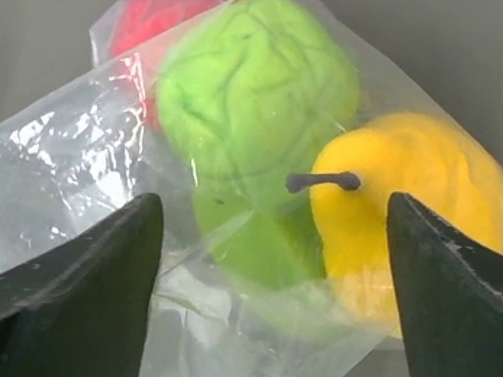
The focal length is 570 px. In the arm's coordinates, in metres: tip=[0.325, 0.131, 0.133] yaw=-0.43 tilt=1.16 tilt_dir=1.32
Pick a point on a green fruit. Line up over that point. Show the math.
Green fruit: at (252, 86)
Where the gripper would land: (308, 214)
Offset right in the picture ≈ -0.013 m
Offset up in the picture ≈ 0.039 m
Picture right, in the arm's axes = (cos(yaw), sin(yaw)) = (cos(-0.43), sin(-0.43)) = (0.909, -0.417)
Picture up, in the arm's axes = (-sin(yaw), cos(yaw)) = (0.417, 0.909)
Move = offset right × picture right + offset up × picture up = -0.013 × (0.909, -0.417) + 0.039 × (0.417, 0.909) = (0.004, 0.041) m
Goal = tip + move = (0.325, 0.131) + (0.004, 0.041) = (0.329, 0.172) m
Distance to move = √(0.004² + 0.041²) = 0.041 m
Already lined up (within 0.02 m)? 0.041 ≥ 0.02, so no
